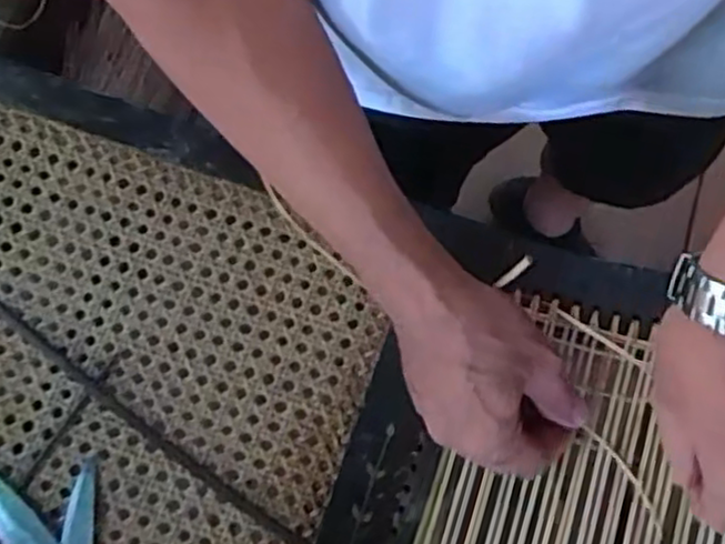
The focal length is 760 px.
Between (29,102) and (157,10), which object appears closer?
(157,10)

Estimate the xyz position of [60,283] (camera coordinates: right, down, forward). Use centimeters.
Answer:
(-19.3, 0.5, 49.0)

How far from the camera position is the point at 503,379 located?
397 millimetres

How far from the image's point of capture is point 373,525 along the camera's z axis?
1.582 feet

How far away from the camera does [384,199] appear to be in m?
0.38

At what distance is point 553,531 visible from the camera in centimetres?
46.4

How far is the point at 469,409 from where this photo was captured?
40.4 cm

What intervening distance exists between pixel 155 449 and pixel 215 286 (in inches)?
4.08

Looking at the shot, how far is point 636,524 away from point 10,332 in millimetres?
390

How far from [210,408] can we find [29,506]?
11.5 centimetres

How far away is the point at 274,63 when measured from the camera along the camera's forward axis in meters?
0.34

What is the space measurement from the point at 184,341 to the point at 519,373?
0.21 m

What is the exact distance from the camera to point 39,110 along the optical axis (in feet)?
1.66

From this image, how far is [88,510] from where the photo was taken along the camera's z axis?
1.529 feet

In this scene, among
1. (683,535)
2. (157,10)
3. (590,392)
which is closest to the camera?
(157,10)

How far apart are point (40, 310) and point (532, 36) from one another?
13.62 inches

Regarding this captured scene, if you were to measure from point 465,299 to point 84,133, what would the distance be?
0.942 ft

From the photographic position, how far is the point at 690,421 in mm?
377

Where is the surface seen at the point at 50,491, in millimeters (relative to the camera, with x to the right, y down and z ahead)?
(-184, 126, 469)

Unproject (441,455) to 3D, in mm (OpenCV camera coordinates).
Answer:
(49, 111, 489)

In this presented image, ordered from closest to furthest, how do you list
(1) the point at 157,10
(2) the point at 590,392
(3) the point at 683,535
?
(1) the point at 157,10 < (3) the point at 683,535 < (2) the point at 590,392
